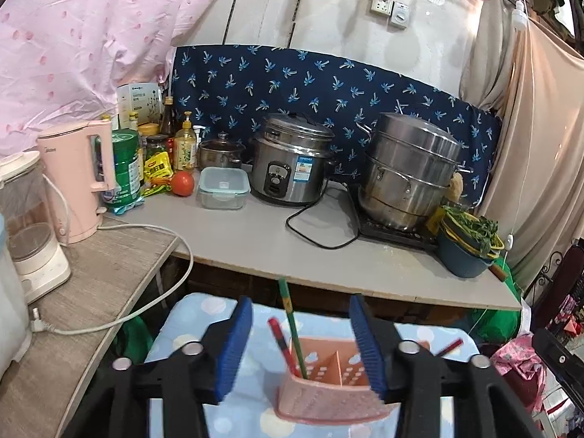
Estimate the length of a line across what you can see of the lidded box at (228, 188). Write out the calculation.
Physical size ≈ 14.7 cm
Endpoints: (197, 188), (250, 189)
Size in pixels = √((250 − 197)² + (189 − 188)²) = 53 px
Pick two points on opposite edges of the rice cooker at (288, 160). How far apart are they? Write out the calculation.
Physical size ≈ 23.1 cm
Endpoints: (254, 155), (328, 166)
Size in pixels = √((328 − 254)² + (166 − 155)²) = 75 px
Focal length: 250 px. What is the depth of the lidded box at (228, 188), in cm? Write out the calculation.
Depth = focal length × physical size / size in pixels = 250 × 14.7 / 53 = 69.3 cm
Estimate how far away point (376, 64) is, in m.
0.857
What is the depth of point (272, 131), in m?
0.691
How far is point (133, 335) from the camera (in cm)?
49.7
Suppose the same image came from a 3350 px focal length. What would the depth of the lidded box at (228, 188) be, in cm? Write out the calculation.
Depth = focal length × physical size / size in pixels = 3350 × 14.7 / 53 = 929.2 cm
